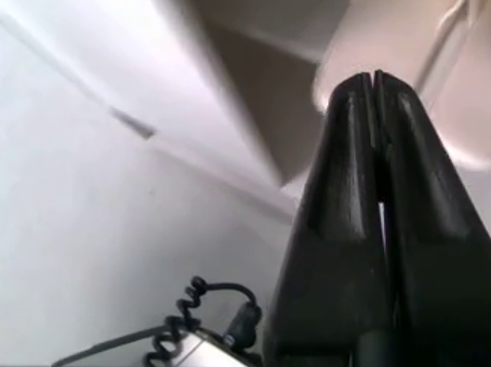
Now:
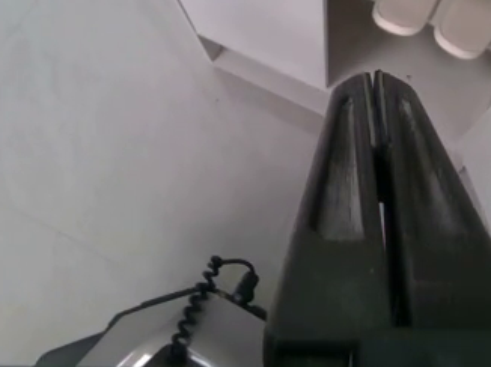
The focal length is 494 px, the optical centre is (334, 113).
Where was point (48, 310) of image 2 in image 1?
out of view
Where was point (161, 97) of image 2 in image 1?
[82, 187]
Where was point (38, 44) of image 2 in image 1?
out of view
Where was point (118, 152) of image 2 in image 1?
[18, 263]
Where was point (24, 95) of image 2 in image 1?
out of view
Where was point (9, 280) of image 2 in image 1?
out of view
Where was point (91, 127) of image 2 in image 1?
out of view
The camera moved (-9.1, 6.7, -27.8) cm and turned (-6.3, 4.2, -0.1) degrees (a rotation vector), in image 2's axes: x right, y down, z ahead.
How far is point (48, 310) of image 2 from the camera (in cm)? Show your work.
In image 1: out of view, so can't triangulate
Estimated depth ≈ 93.9 cm
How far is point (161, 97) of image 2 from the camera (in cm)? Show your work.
In image 1: (82, 187)
Lens distortion: small
Corrected for the turn = (82, 187) rotated by (6.3, -4.2, 0.1) degrees = (37, 134)
Shift in x = 37 - 161 = -124 px
Pixels from centre = 37 - 334 = -297 px
Depth = (focal length · move right - pixels from centre · move ahead) / shift = (494 · (-9.1) - (-297) · (-27.8)) / (-124) = (-4495.4 - 8256.6) / (-124) = -12752 / (-124) = 102.8 cm
